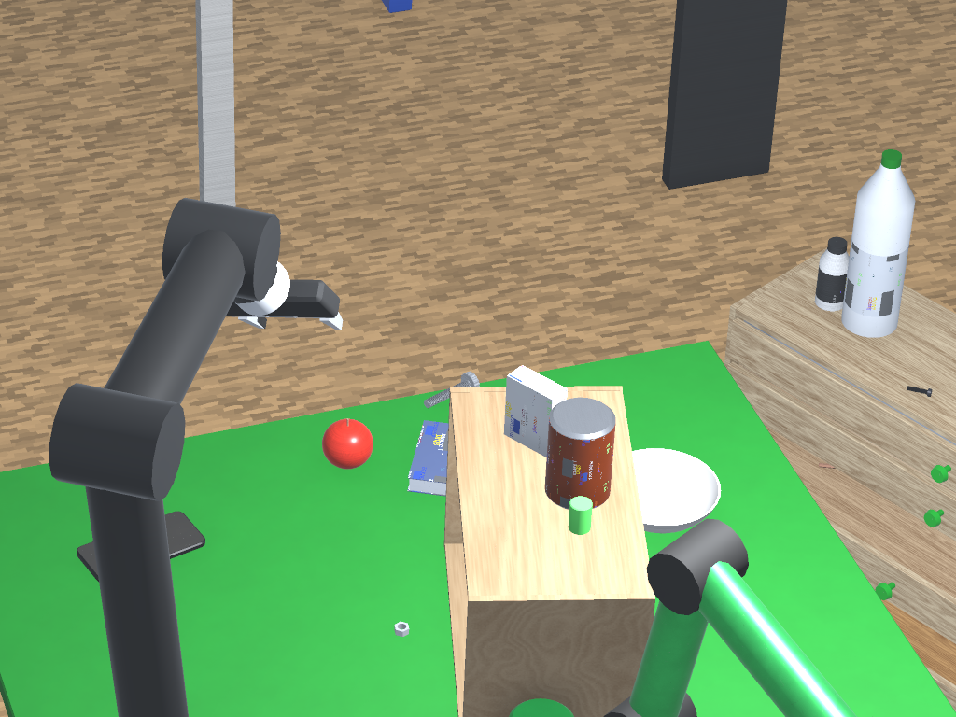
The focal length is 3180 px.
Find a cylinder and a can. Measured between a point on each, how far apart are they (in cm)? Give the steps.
Cylinder: at (580, 515), depth ≈ 351.1 cm
Can: at (580, 451), depth ≈ 350.5 cm
Offset across the image ≈ 7.1 cm
Depth offset = 351.1 - 350.5 = 0.6 cm
Distance = √(offset across the image² + depth offset²) = √(7.1² + 0.6²) = 7.1 cm
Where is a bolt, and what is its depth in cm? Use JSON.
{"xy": [444, 394], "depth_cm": 408.8}
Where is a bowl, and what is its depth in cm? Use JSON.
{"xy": [673, 489], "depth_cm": 396.9}
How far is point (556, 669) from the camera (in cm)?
350.2
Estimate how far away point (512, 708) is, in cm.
353.3
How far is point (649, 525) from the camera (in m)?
3.86
